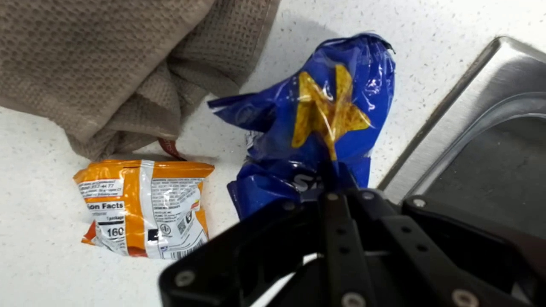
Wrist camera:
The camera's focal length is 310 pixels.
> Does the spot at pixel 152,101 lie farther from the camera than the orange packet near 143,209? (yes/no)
no
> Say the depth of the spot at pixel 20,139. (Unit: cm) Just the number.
27.1
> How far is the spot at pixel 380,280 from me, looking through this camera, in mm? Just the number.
87
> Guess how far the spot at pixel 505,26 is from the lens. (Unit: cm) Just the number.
23.4
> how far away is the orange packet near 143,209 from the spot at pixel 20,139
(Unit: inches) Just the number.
5.0
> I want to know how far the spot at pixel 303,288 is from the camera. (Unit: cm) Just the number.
8.5
